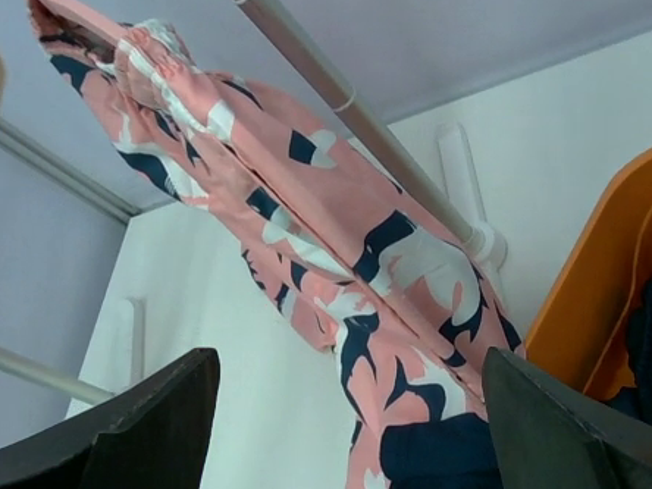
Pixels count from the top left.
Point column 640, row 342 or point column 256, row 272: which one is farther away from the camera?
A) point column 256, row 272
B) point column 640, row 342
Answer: A
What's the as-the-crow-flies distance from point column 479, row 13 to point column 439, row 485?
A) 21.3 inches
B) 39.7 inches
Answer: A
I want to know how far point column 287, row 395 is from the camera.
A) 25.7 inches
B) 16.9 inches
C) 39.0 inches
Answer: A
